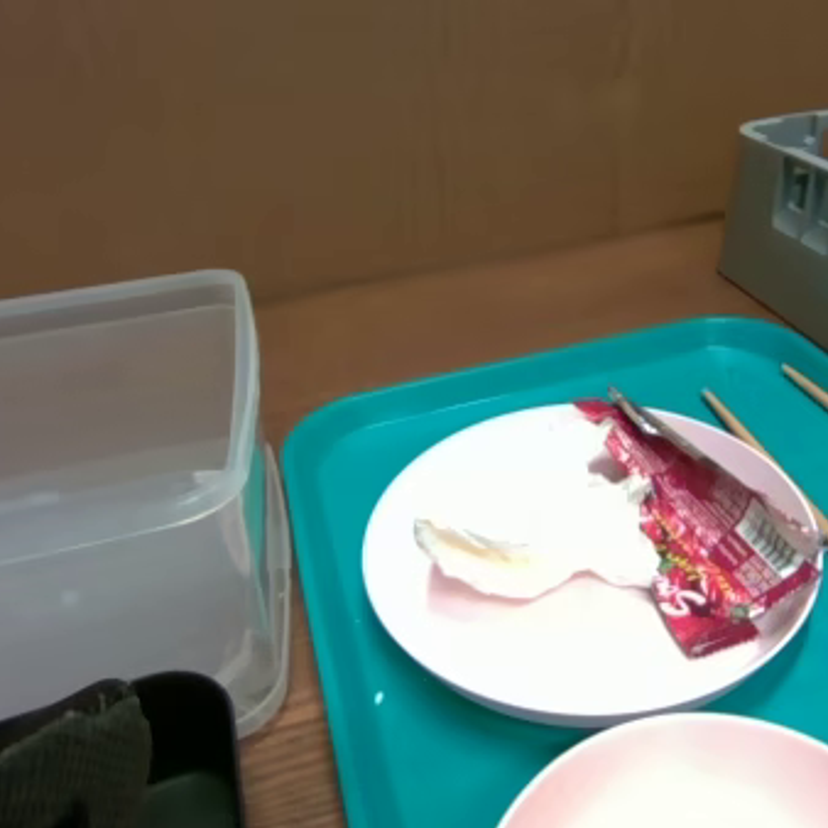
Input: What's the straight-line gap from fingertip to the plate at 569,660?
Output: 0.211 m
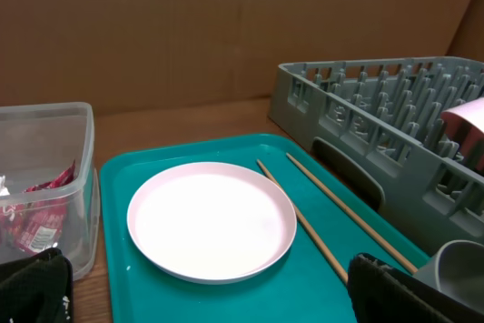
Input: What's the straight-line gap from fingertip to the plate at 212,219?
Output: 0.249 m
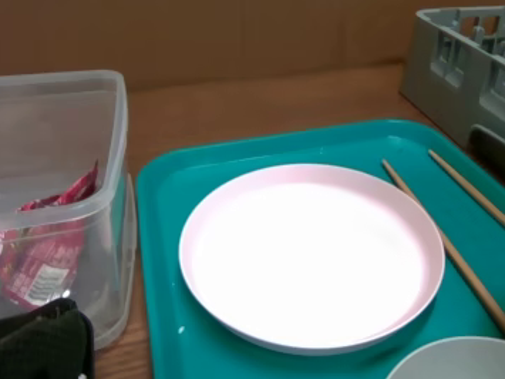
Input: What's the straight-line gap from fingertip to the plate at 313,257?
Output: 0.247 m
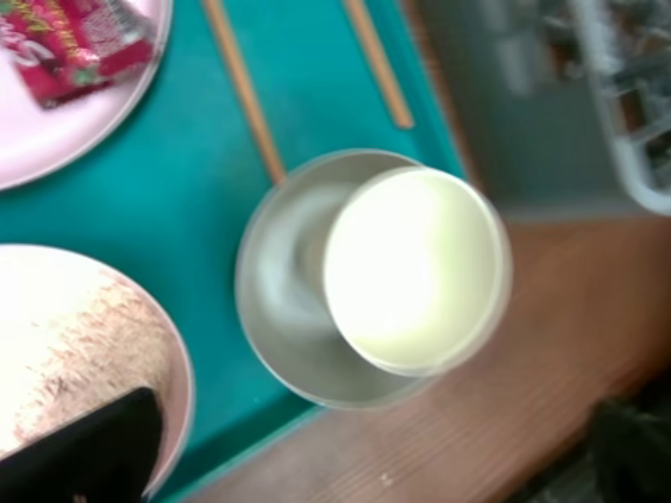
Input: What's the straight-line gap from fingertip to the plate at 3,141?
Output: 0.204 m
